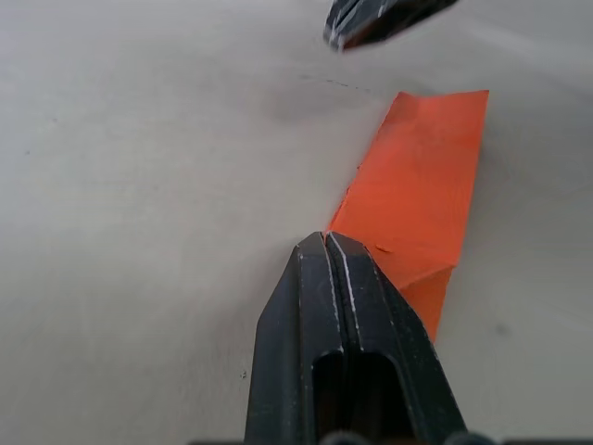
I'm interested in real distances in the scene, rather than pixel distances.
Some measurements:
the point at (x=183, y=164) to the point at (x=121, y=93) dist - 5 cm
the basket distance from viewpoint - not in view
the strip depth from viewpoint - 12 cm
